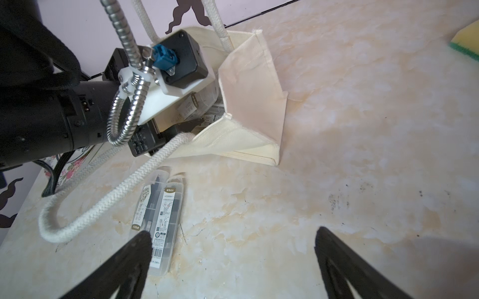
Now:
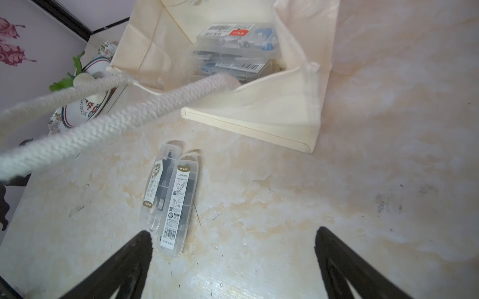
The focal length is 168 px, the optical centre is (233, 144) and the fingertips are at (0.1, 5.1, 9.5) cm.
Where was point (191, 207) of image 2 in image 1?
[176, 226]
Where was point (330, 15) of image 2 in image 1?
[268, 65]
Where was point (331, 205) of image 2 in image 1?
[295, 208]
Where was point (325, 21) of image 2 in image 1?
[266, 69]
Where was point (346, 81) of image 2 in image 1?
[300, 106]
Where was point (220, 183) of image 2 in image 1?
[203, 200]
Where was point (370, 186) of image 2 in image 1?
[324, 189]
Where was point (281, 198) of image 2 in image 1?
[255, 208]
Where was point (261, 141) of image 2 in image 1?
[236, 159]
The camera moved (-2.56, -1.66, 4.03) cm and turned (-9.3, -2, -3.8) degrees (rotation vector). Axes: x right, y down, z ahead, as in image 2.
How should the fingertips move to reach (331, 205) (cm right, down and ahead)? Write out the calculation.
Same point in image 1: (295, 208)
Lens distortion: small
Corrected for the turn = (295, 208) rotated by (9.3, 2, 3.8) degrees = (295, 183)
Shift in x = 295 − 331 = -36 px
Pixels from centre = 295 − 233 = 62 px
Depth = (focal length × move right − pixels from centre × move ahead) / shift = (168 × (-2.56) − 62 × 4.03) / (-36) = (-430.08 − 249.86) / (-36) = -679.94 / (-36) = 18.9 cm
Right of the camera ≈ 11.0 cm
Down from the camera ≈ 6.5 cm
Offset = (right, down, depth) − fingertips = (11.0, 6.5, 18.9) − (0.1, 5.1, 9.5) = (10.9, 1.4, 9.4) cm
Between the fingers? no
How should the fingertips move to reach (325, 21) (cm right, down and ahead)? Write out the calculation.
Same point in image 1: (266, 69)
Lens distortion: small
Corrected for the turn = (266, 69) rotated by (9.3, 2, 3.8) degrees = (282, 35)
Shift in x = 282 − 325 = -43 px
Pixels from centre = 282 − 233 = 49 px
Depth = (focal length × move right − pixels from centre × move ahead) / shift = (168 × (-2.56) − 49 × 4.03) / (-43) = (-430.08 − 197.47) / (-43) = -627.55 / (-43) = 14.6 cm
Right of the camera ≈ 8.0 cm
Down from the camera ≈ -10.0 cm
Offset = (right, down, depth) − fingertips = (8.0, -10.0, 14.6) − (0.1, 5.1, 9.5) = (7.9, -15.1, 5.1) cm
Between the fingers? no
